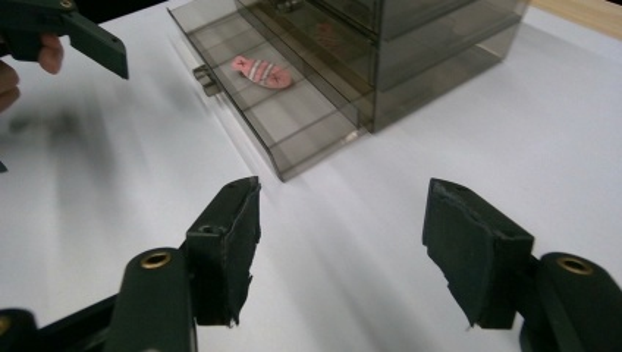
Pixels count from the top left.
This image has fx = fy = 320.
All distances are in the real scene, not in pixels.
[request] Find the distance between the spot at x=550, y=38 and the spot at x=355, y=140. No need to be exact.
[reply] 19 centimeters.
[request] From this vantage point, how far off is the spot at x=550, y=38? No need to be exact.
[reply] 26 centimeters.
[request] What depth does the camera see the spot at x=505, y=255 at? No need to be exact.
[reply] 7 centimeters.
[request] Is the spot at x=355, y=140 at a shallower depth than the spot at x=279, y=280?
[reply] No.
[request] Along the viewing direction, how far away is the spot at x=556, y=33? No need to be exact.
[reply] 26 centimeters.
